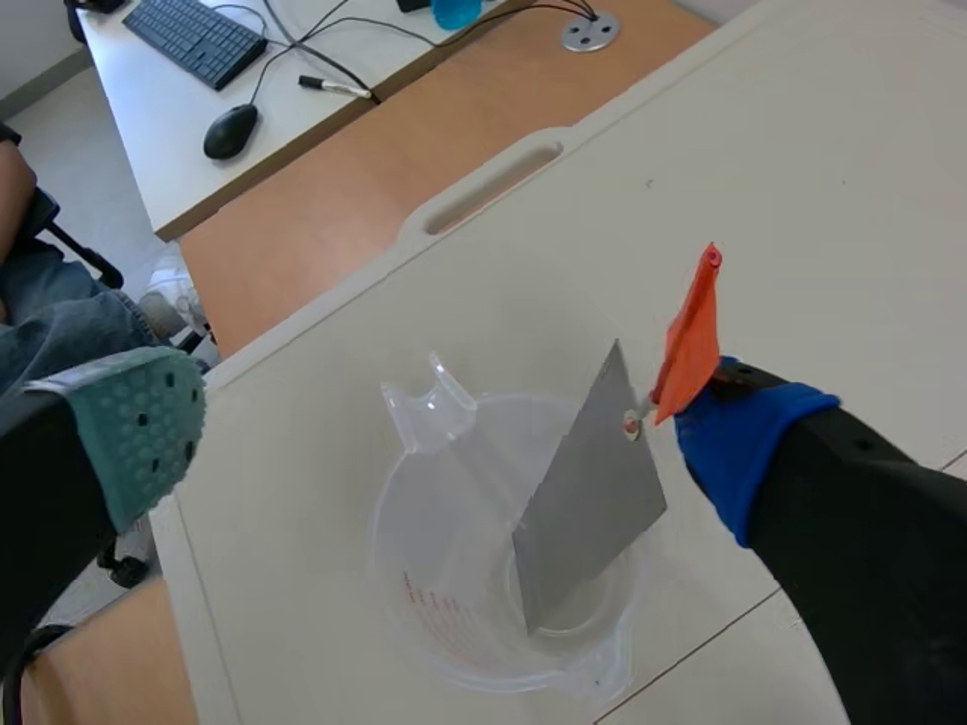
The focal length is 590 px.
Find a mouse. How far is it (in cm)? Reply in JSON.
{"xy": [227, 136], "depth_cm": 81.2}
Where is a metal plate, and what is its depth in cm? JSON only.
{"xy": [582, 37], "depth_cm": 75.2}
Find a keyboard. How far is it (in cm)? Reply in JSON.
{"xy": [200, 38], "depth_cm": 97.4}
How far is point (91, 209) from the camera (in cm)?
209.7
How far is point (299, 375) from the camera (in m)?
0.341
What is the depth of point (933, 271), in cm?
27.4
